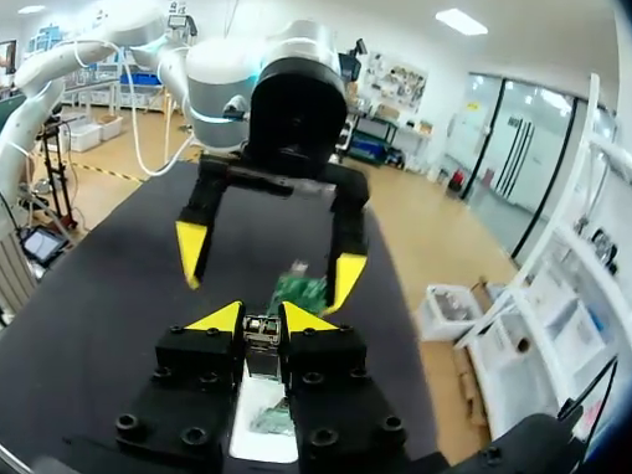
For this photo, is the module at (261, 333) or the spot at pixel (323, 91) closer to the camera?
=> The module at (261, 333) is nearer.
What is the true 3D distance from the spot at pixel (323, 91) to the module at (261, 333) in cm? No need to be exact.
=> Best guess: 14cm.
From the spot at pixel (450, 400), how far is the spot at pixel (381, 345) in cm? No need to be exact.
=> Approximately 115cm.
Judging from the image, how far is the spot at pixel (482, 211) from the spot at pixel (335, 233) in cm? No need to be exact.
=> Just about 422cm.
